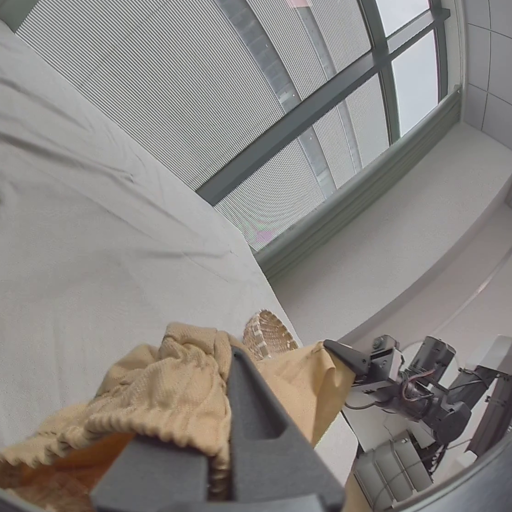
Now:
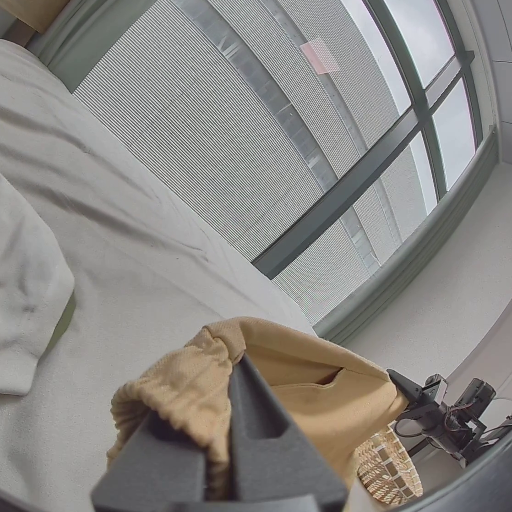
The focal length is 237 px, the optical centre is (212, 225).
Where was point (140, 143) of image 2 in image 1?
[83, 75]
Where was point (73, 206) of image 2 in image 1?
[4, 138]
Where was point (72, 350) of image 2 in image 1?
out of view
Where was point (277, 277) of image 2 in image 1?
[219, 204]
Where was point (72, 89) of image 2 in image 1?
[15, 28]
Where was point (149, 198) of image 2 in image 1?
[81, 128]
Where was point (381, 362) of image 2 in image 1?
[318, 289]
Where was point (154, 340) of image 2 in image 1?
[56, 229]
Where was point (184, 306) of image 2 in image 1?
[91, 211]
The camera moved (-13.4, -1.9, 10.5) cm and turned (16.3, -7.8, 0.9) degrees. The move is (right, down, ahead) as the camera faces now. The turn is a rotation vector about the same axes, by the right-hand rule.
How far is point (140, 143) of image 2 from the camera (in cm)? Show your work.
Same point in image 1: (83, 75)
Lens distortion: too large to triangulate
Estimated depth ≈ 99.8 cm
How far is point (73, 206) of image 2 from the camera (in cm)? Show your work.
Same point in image 1: (4, 138)
Lens distortion: too large to triangulate
Estimated depth ≈ 29.5 cm
